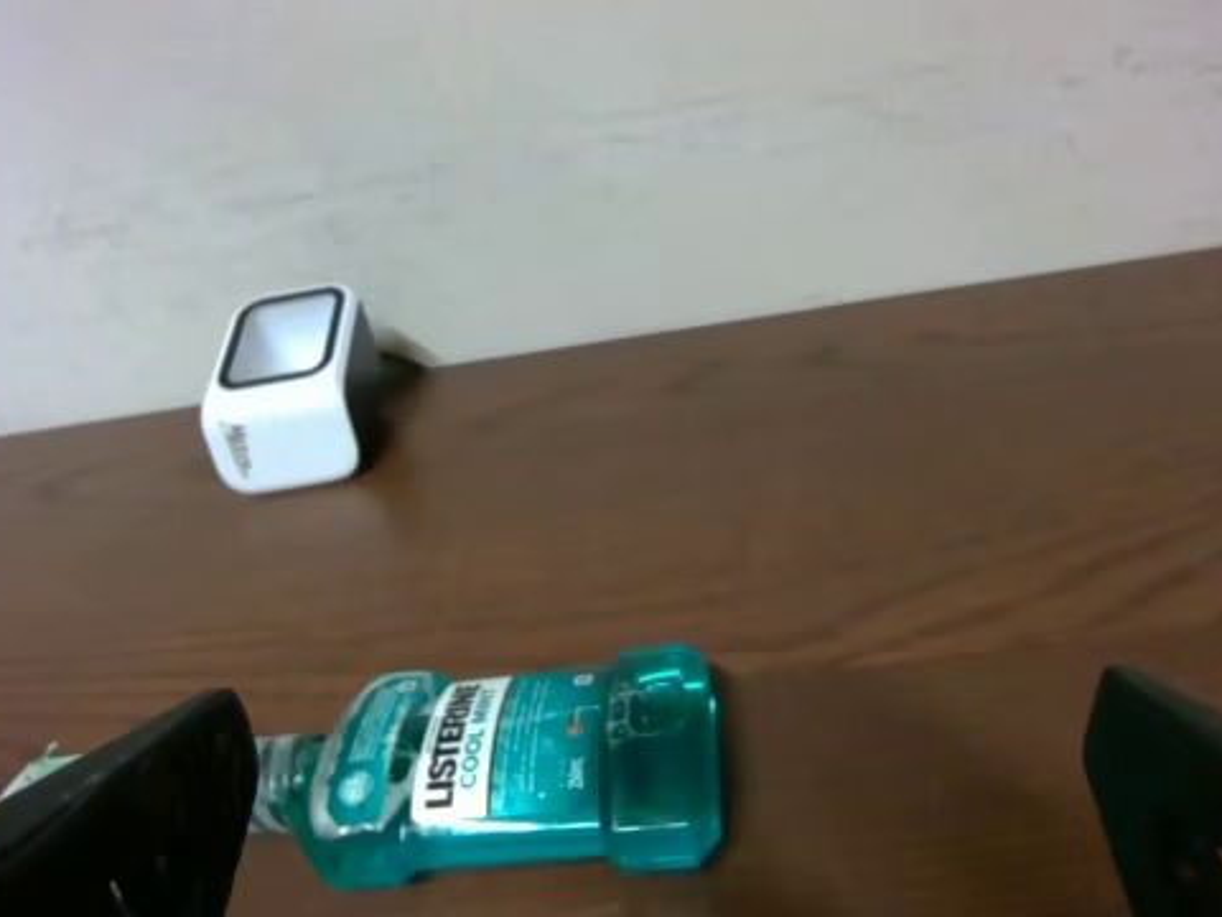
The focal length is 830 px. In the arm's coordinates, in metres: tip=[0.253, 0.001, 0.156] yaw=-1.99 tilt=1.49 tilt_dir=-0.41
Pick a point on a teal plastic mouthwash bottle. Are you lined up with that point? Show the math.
Teal plastic mouthwash bottle: at (548, 765)
Spot straight below the gripper: below the image
Offset right in the image: about -0.054 m
Offset up in the image: about 0.106 m
Image right, in the arm's axes = (cos(yaw), sin(yaw)) = (cos(-1.99), sin(-1.99)) = (-0.407, -0.913)
Image up, in the arm's axes = (-sin(yaw), cos(yaw)) = (0.913, -0.407)
Move = offset right * image right + offset up * image up = -0.054 * (-0.407, -0.913) + 0.106 * (0.913, -0.407) = (0.119, 0.006) m
Goal = tip + move = (0.253, 0.001) + (0.119, 0.006) = (0.372, 0.007) m
Length of the move = sqrt(0.119^2 + 0.006^2) = 0.119 m
Lined up (within 0.02 m)? 0.119 >= 0.02, so no
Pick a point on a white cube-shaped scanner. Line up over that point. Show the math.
White cube-shaped scanner: at (294, 390)
Spot straight below the gripper: below the image
Offset right in the image: about -0.224 m
Offset up in the image: about 0.361 m
Image right, in the arm's axes = (cos(yaw), sin(yaw)) = (cos(-1.99), sin(-1.99)) = (-0.407, -0.913)
Image up, in the arm's axes = (-sin(yaw), cos(yaw)) = (0.913, -0.407)
Move = offset right * image right + offset up * image up = -0.224 * (-0.407, -0.913) + 0.361 * (0.913, -0.407) = (0.421, 0.058) m
Goal = tip + move = (0.253, 0.001) + (0.421, 0.058) = (0.674, 0.059) m
Length of the move = sqrt(0.421^2 + 0.058^2) = 0.425 m
Lined up already (within 0.02 m)? 0.425 >= 0.02, so no
